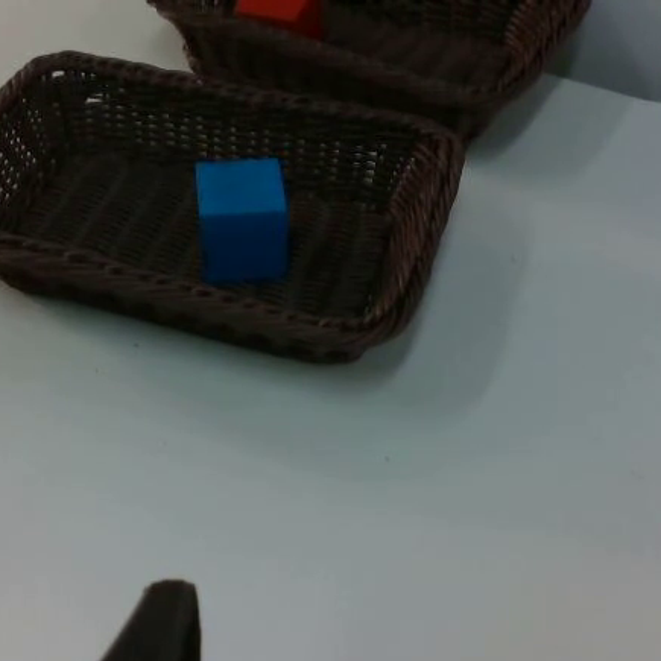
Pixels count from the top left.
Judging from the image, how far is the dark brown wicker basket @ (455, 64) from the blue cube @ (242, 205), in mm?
I get 281 mm.
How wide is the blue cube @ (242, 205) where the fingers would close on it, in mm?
Somewhere near 49 mm.
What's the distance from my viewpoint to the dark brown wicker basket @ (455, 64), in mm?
I'd say 695 mm.
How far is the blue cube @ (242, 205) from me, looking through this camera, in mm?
It's about 511 mm away.
